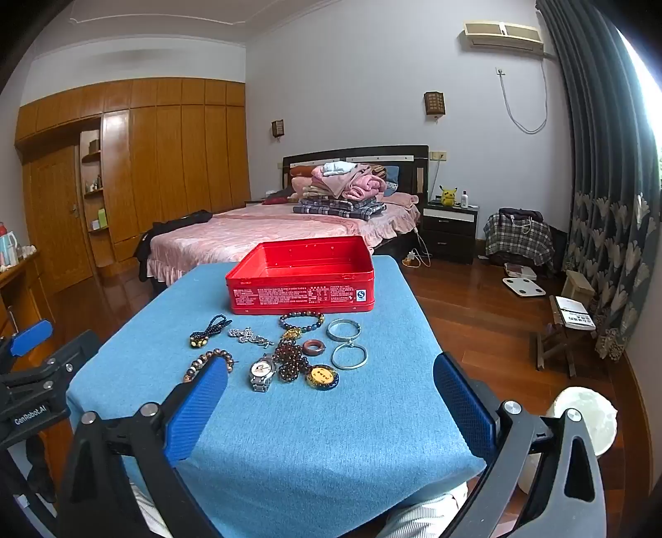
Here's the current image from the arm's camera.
does the point at 483,319 sit closer to the lens than the point at 500,200 does
Answer yes or no. -> yes
If you stretched a string from the point at 393,342 straight to the point at 221,475, how long would it be? Use a full sentence. -> The distance from the point at 393,342 to the point at 221,475 is 26 cm.
Say the depth of the point at 391,248. Use a full sentence. -> From the look of it, the point at 391,248 is 182 cm from the camera.
Does the point at 388,194 or the point at 524,311 sit farther from the camera? Use a full sentence. -> Between the point at 524,311 and the point at 388,194, the one that lies farther from the camera is the point at 388,194.
